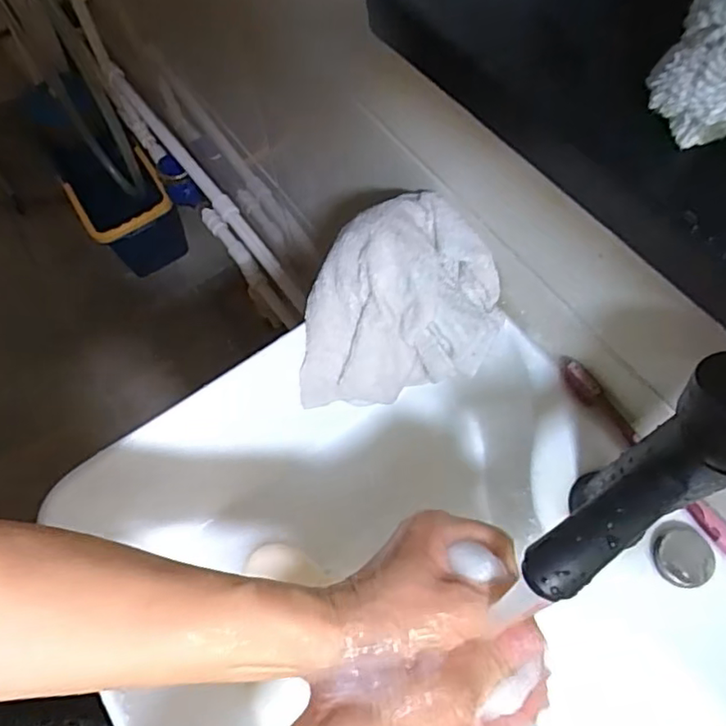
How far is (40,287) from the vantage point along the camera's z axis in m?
1.672

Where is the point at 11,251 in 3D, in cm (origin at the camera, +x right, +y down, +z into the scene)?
(-94.4, -29.8, 163.2)

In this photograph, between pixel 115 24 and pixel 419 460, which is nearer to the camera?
pixel 419 460

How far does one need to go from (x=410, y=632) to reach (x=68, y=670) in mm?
164

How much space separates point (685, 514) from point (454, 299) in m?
0.212

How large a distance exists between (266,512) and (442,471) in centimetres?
15.5

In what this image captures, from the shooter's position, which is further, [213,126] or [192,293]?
[192,293]

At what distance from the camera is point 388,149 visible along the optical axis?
1.290 meters

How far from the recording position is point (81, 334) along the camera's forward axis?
1.704 m

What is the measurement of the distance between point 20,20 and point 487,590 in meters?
1.526

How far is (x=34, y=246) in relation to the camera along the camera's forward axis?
1620mm

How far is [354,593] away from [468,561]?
0.064 m

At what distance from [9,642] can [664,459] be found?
31.1 cm

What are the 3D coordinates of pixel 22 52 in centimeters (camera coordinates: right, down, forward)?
(-82.3, -74.9, 146.9)

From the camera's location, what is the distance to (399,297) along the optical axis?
0.460 meters

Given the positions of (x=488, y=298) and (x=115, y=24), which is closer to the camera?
(x=488, y=298)

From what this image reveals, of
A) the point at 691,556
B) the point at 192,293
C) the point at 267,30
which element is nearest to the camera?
the point at 691,556

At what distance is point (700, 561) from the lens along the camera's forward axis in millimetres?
376

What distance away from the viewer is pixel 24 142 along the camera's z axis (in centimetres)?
147.5

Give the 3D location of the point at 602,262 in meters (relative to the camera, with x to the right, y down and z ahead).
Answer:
(0.138, -0.058, 0.351)

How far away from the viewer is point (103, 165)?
143.1 centimetres

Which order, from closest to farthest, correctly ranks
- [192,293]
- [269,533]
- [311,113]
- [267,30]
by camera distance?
[269,533] → [267,30] → [311,113] → [192,293]

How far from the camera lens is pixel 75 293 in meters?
1.666
